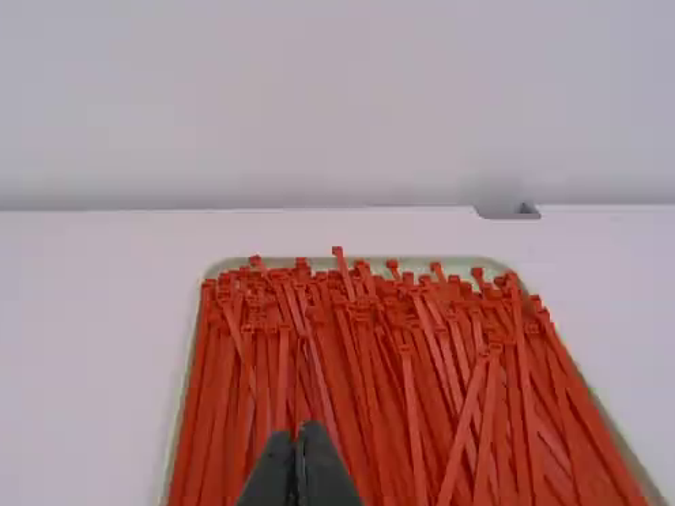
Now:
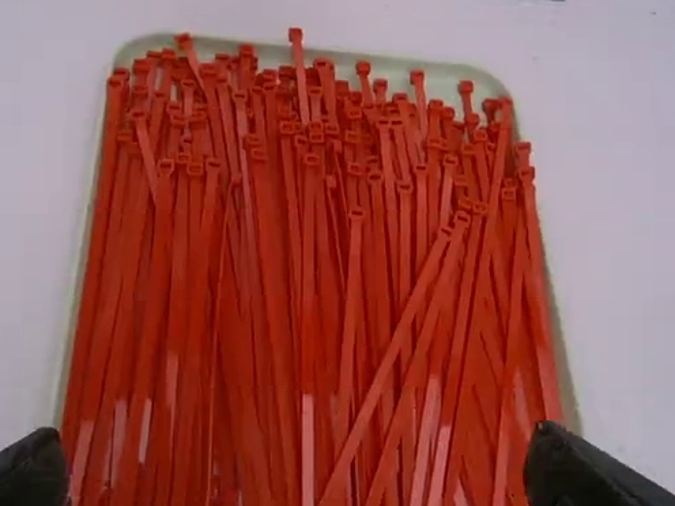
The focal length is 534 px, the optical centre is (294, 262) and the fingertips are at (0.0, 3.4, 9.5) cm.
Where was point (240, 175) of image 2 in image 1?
[306, 333]
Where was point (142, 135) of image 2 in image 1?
[228, 313]
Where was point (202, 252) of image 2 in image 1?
[280, 385]
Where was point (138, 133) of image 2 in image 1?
[225, 313]
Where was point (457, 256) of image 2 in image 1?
[499, 373]
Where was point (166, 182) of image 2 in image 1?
[249, 340]
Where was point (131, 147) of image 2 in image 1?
[219, 324]
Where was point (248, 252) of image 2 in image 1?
[317, 382]
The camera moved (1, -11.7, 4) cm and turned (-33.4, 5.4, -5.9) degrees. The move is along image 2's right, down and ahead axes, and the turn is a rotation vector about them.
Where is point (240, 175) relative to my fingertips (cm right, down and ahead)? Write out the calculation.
Match in image 1: (306, 333)
Lens distortion: small
With the camera's turn undone = (306, 333) rotated by (33.4, -5.4, 5.9) degrees = (262, 2)
Shift in y = 2 - 175 = -173 px
Pixels from centre = 2 - 262 = -260 px
Depth = (focal length * move down - pixels from centre * move ahead) / shift = (534 * (-11.7) - (-260) * 4) / (-173) = (-6247.8 - (-1040)) / (-173) = -5207.8 / (-173) = 30.1 cm
Right of the camera = (x - centre x) * depth / focal length = (240 - 294) * 30.1 / 534 = -3.0 cm
Down from the camera = (y - centre y) * depth / focal length = (175 - 262) * 30.1 / 534 = -4.9 cm
From the fingertips = (right, down, depth) - fingertips = (-3.0, -4.9, 30.1) - (0.0, 3.4, 9.5) = (-3.0, -8.3, 20.6) cm
If I closed now, would that point be between the fingertips? no
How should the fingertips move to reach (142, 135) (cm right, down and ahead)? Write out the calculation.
Match in image 1: (228, 313)
Lens distortion: small
With the camera's turn undone = (228, 313) rotated by (33.4, -5.4, 5.9) degrees = (175, -35)
Shift in y = -35 - 135 = -170 px
Pixels from centre = -35 - 262 = -297 px
Depth = (focal length * move down - pixels from centre * move ahead) / shift = (534 * (-11.7) - (-297) * 4) / (-170) = (-6247.8 - (-1188)) / (-170) = -5059.8 / (-170) = 29.8 cm
Right of the camera = (x - centre x) * depth / focal length = (142 - 294) * 29.8 / 534 = -8.5 cm
Down from the camera = (y - centre y) * depth / focal length = (135 - 262) * 29.8 / 534 = -7.1 cm
From the fingertips = (right, down, depth) - fingertips = (-8.5, -7.1, 29.8) - (0.0, 3.4, 9.5) = (-8.5, -10.5, 20.3) cm
If I closed now, would that point be between the fingertips? no
